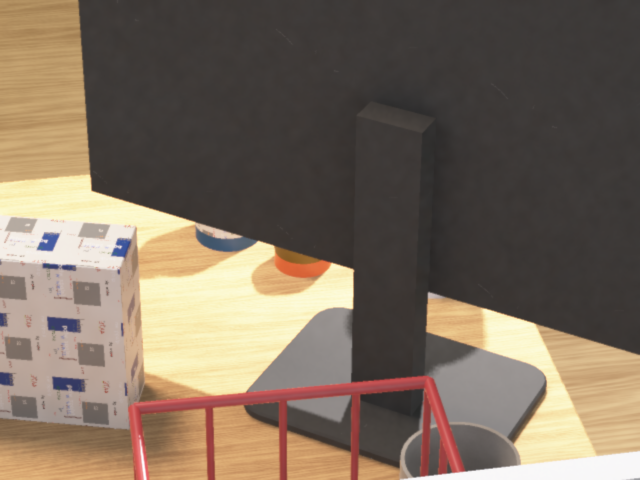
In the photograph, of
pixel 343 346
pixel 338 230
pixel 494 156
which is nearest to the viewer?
pixel 494 156

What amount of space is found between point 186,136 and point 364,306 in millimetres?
204

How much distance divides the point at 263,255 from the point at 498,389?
11.59 inches

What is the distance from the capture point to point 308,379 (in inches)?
64.78

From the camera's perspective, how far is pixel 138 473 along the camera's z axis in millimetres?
1225

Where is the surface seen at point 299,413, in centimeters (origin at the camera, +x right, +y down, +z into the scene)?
(-1.7, 14.3, 160.7)

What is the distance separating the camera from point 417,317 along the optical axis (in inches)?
61.23

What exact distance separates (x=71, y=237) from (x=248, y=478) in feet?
0.78

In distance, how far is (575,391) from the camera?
10.147 ft

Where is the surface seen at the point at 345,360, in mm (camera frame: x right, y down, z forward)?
(22, 103, 1668)

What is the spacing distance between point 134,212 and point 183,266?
0.347 ft

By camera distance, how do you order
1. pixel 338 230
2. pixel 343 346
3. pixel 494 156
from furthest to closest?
1. pixel 343 346
2. pixel 338 230
3. pixel 494 156

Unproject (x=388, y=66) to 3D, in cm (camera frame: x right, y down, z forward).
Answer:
(5.2, -13.1, 147.3)

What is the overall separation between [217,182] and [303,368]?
0.583 ft

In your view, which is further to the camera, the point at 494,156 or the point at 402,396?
the point at 402,396

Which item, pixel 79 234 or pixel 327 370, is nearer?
pixel 79 234

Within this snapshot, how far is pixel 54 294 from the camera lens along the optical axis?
5.041 ft

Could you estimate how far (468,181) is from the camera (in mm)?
1491

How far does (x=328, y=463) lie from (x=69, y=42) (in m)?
2.62

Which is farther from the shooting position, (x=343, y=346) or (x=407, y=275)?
(x=343, y=346)

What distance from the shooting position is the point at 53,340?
1.56 metres

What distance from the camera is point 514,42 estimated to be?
1.41 meters

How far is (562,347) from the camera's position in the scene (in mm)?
3190
